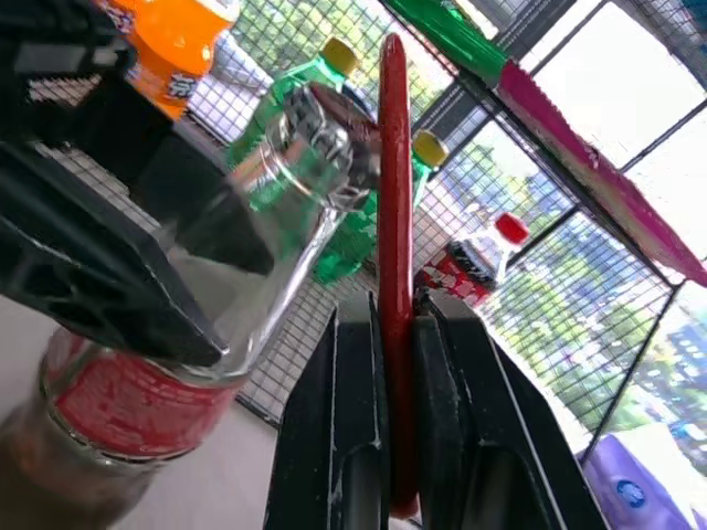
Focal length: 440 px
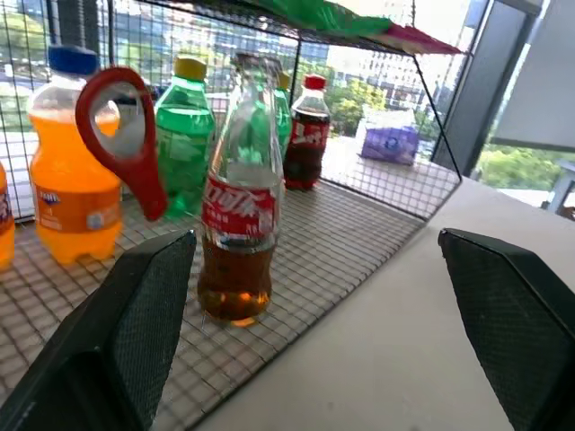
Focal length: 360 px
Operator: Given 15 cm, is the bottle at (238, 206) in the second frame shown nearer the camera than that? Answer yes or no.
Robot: no
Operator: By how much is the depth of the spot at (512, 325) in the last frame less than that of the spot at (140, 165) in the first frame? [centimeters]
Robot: 7.2 cm
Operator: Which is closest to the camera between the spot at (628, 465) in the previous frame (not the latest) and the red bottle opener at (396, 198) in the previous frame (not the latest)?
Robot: the red bottle opener at (396, 198) in the previous frame (not the latest)
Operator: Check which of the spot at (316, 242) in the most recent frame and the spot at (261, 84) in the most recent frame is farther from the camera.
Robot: the spot at (316, 242) in the most recent frame
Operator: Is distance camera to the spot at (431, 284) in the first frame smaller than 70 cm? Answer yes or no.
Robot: yes
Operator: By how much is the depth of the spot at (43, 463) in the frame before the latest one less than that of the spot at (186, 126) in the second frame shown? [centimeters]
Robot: 17.7 cm
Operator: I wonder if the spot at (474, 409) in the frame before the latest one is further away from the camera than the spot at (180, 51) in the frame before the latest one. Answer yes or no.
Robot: no
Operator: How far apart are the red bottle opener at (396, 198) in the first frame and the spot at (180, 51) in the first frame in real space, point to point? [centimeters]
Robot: 29.3 cm
